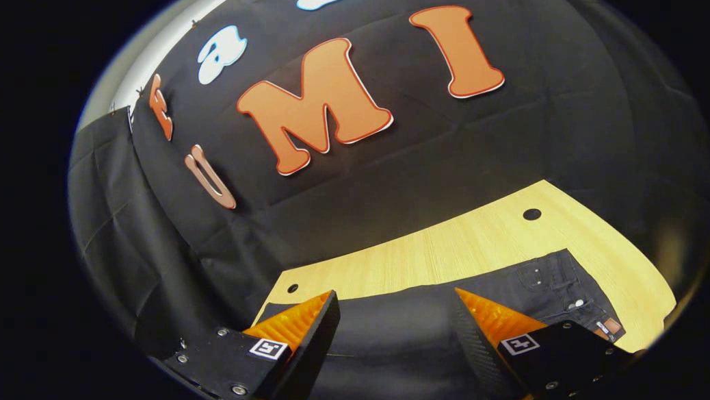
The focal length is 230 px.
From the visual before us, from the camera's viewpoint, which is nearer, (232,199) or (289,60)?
(289,60)

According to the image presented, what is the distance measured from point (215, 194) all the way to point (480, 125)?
948mm

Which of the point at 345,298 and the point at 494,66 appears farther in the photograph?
the point at 345,298

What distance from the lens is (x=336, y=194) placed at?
26.91 inches

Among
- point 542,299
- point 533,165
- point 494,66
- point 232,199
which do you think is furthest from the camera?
point 232,199

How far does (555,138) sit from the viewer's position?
1.483ft

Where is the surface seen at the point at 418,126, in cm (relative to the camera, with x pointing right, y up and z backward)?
(16.2, 22.1, -52.8)

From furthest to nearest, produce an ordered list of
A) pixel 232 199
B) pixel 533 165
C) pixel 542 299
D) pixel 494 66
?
pixel 232 199
pixel 533 165
pixel 494 66
pixel 542 299

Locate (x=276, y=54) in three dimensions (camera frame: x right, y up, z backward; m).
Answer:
(-0.245, 0.461, -0.463)

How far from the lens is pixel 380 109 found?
0.515 metres

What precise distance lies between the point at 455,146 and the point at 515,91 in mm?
270

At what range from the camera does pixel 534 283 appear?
11.52 inches

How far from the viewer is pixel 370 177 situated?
63.3cm

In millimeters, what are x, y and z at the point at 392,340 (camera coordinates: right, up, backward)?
(65, -334, -364)

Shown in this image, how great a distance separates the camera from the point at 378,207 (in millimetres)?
692

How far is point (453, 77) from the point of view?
1.404ft

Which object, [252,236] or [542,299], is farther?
[252,236]

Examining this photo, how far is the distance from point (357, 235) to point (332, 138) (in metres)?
0.391

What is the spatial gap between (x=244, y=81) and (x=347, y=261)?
813 millimetres

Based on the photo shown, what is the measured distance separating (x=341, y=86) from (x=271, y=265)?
2.838ft

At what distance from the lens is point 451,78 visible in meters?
0.433

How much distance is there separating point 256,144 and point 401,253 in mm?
622

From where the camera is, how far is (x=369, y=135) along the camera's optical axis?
56.1 centimetres
